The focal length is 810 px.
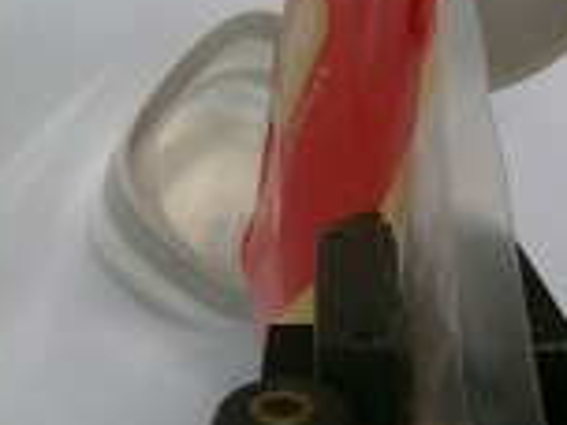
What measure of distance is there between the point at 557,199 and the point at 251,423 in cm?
31.8

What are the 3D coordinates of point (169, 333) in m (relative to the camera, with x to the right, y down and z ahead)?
(-0.042, 0.046, 0.305)

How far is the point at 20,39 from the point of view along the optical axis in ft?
1.02

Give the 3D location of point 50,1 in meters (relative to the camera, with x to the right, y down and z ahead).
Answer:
(-0.088, -0.080, 0.319)

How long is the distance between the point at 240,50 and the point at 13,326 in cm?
13.1

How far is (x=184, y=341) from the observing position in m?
0.31

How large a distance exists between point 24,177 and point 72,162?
0.02 metres

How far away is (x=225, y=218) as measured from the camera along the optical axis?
12.56 inches

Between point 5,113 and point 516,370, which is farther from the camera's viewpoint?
point 5,113

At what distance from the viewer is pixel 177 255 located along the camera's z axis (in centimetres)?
21.1

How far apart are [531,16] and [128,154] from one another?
0.11m

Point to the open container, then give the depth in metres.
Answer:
(192, 199), 0.318 metres

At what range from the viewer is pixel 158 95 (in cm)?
21.9

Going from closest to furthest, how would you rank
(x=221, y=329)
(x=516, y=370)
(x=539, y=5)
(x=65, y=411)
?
(x=516, y=370) < (x=539, y=5) < (x=65, y=411) < (x=221, y=329)

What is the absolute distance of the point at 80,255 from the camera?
302 millimetres

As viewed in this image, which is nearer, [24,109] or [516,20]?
[516,20]

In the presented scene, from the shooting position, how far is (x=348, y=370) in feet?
0.28

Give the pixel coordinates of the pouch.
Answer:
(415, 199)

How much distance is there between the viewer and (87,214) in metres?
0.30
